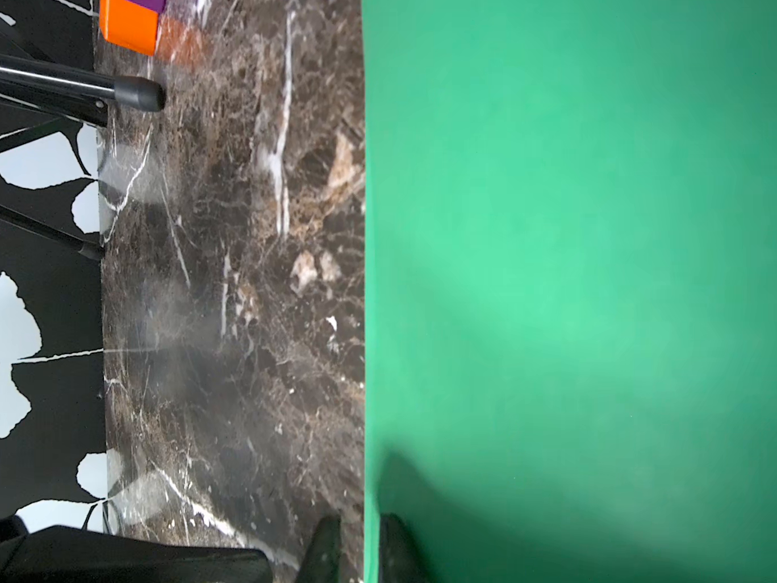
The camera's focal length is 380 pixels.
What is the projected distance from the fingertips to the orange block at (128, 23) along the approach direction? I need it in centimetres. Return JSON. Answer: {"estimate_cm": 22.6}
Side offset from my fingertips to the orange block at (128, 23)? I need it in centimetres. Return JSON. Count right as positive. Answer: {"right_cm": -14.4}
